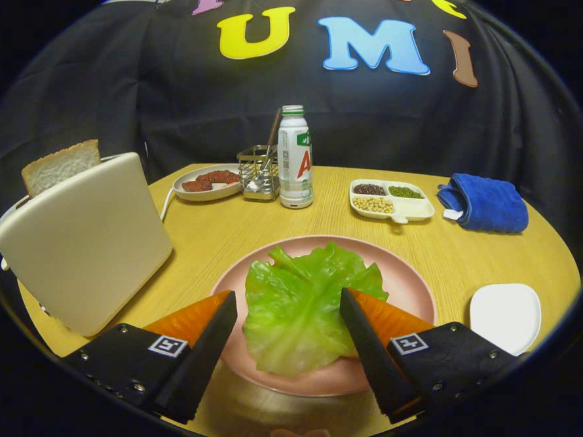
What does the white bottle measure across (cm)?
5.8 cm
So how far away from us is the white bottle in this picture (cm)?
35.4 cm
